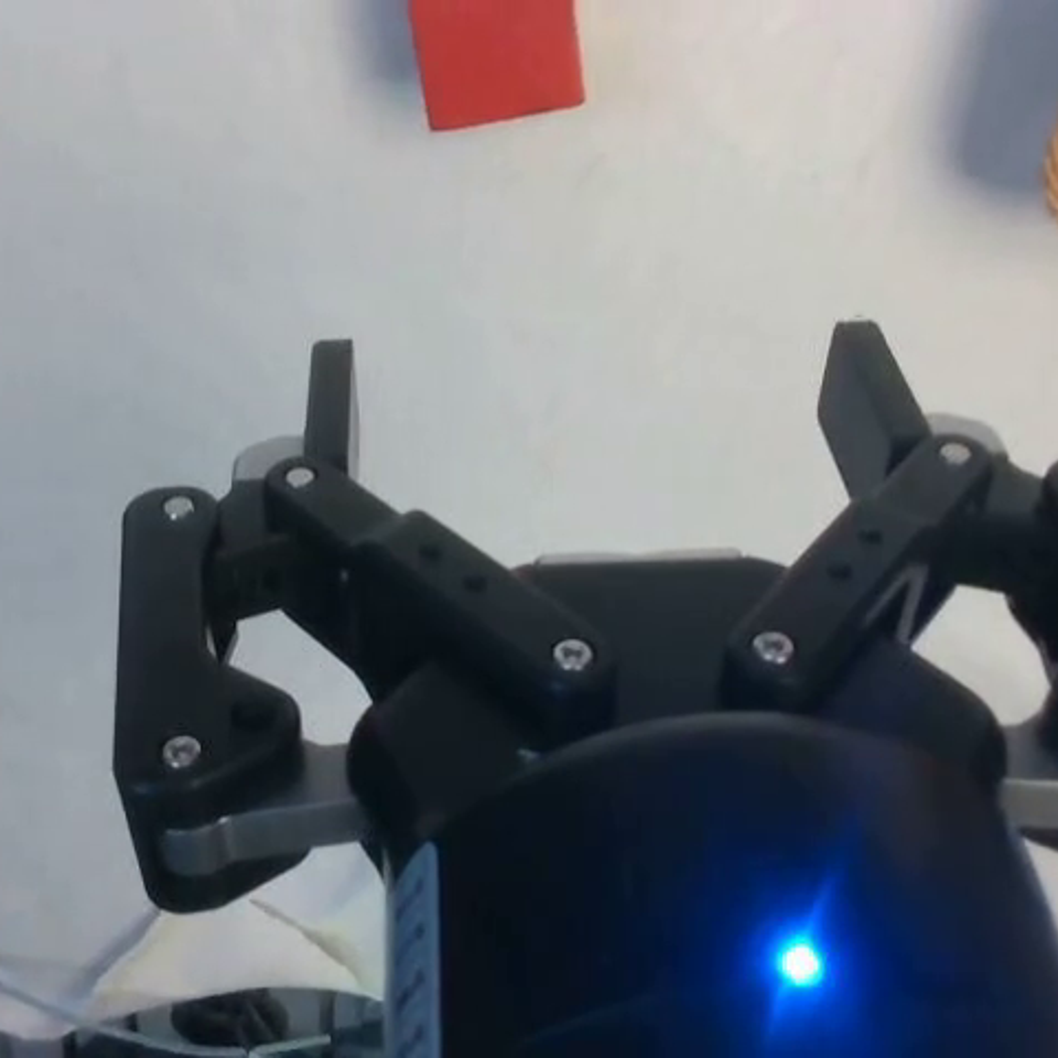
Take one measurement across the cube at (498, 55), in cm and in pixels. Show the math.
True size ≈ 4.8 cm
Edge pixels: (419, 67), (578, 45)
Size in the image = √((578 − 419)² + (67 − 45)²) = 161 px
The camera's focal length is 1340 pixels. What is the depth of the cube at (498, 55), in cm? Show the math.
Distance from the camera = focal length × true size ÷ size in the image = 1340 × 4.8 ÷ 161 = 40.0 cm
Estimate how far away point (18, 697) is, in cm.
65.6
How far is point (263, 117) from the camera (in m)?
0.473
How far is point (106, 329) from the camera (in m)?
0.527
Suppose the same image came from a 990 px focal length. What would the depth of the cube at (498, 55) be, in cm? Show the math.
Distance from the camera = focal length × true size ÷ size in the image = 990 × 4.8 ÷ 161 = 29.5 cm
